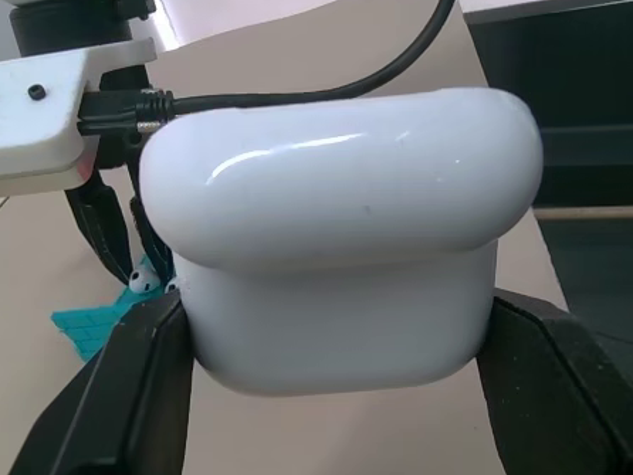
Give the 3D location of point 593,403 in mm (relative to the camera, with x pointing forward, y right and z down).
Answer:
(65, 32, 19)

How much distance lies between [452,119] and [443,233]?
0.045 ft

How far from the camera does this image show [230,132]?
7.1 centimetres

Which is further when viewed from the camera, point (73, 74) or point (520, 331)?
point (73, 74)

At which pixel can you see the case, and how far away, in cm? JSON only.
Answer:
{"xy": [339, 247], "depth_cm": 7.1}

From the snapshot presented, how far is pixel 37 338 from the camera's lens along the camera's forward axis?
0.274 m

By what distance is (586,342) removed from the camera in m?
0.074

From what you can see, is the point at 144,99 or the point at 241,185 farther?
the point at 144,99

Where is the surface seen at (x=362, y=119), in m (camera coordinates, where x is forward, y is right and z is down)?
(0.071, 0.006, -0.015)

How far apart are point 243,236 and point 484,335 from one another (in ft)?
0.148

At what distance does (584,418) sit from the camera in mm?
65

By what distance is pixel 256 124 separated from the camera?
7.2cm

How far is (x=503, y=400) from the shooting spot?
0.282 feet

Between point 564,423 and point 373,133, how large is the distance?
0.043 m

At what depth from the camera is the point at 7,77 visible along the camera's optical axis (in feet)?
0.614

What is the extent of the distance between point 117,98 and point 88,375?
13.8 centimetres

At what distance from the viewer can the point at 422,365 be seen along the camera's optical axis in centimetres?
8.9
